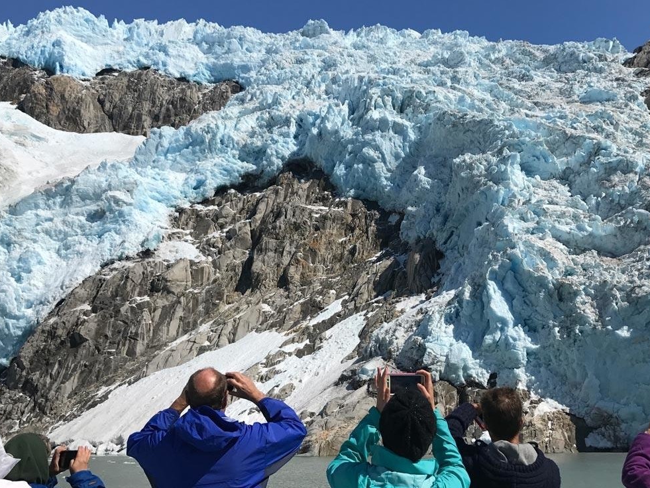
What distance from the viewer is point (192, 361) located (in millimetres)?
30581

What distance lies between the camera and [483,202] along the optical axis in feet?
87.2

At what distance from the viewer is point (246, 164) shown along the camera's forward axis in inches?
1517

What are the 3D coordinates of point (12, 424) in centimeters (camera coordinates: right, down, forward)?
(-1398, 810, 3114)

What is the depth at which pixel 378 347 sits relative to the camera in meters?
24.4

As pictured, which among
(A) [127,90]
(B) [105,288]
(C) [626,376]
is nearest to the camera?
(C) [626,376]

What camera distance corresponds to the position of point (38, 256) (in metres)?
35.2

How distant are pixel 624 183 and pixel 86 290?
24.6 m

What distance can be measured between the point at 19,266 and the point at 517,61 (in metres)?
32.1

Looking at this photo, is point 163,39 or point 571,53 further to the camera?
point 163,39

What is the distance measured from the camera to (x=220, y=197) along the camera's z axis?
38.2m

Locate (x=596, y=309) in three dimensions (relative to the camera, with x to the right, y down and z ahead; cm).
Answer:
(858, 208, 2096)

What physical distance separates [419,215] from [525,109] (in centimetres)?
853

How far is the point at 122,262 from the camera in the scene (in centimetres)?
3416

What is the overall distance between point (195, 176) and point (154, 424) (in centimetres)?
3599

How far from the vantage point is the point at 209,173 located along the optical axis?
124 feet

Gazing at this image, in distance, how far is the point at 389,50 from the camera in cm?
5147

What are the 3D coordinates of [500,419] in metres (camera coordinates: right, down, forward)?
(0.73, 0.73, 2.77)

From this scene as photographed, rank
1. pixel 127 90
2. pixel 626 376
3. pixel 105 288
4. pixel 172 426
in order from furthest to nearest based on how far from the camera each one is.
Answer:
pixel 127 90 > pixel 105 288 > pixel 626 376 > pixel 172 426

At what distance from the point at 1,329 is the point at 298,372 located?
1619 cm

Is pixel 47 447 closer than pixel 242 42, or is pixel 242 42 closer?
pixel 47 447

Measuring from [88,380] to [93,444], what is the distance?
19.0 feet
